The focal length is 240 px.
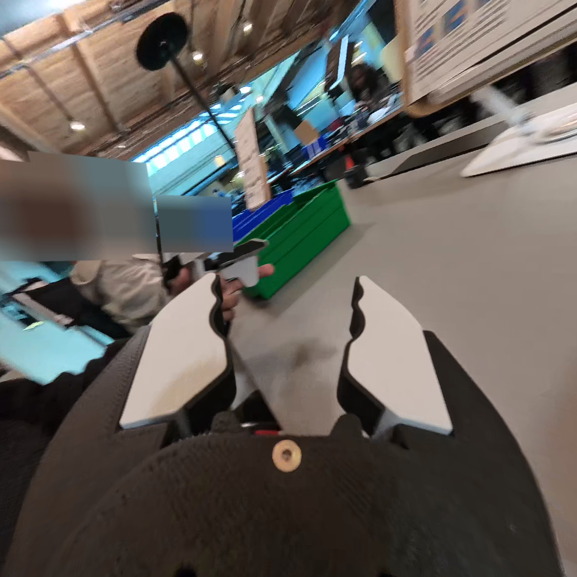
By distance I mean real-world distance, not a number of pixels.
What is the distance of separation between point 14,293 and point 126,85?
194.72 inches

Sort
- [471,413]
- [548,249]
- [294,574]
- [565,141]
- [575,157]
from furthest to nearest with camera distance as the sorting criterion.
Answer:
1. [565,141]
2. [575,157]
3. [548,249]
4. [471,413]
5. [294,574]

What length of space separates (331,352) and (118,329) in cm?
116.1

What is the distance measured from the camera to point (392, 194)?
551 mm

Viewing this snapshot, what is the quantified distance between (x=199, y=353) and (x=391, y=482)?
60 millimetres

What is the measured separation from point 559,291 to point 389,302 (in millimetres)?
186

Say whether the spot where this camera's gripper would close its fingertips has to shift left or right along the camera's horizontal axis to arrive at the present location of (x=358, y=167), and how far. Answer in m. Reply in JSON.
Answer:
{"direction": "right", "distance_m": 0.212}

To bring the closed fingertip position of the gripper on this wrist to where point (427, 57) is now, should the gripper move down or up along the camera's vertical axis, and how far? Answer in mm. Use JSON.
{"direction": "up", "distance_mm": 328}

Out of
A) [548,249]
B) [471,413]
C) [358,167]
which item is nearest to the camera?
[471,413]

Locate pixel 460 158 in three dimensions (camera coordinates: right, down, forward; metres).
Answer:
(0.340, -0.256, 0.478)

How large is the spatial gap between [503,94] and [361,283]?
423.6 cm

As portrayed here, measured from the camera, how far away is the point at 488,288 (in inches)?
8.87

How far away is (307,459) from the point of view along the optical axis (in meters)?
0.050

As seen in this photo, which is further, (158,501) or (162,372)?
(162,372)

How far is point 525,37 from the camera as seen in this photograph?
0.264 metres

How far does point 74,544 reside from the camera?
0.128 feet

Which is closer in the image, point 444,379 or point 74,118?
point 444,379

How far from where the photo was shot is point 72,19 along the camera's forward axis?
254.9cm

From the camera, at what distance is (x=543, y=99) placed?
1.520 feet

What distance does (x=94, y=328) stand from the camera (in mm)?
1075

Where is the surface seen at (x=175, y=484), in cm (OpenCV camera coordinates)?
(-2.1, 3.7, 4.6)

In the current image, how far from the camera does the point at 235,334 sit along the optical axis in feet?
1.537

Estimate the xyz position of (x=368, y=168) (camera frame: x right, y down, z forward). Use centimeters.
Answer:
(29.0, -43.1, 87.2)

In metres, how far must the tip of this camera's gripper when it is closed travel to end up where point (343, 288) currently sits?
0.240

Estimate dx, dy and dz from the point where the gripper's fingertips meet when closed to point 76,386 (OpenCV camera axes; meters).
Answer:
(-0.310, 0.151, 0.209)

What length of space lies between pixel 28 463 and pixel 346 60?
2.336 metres

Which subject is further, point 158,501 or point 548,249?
point 548,249
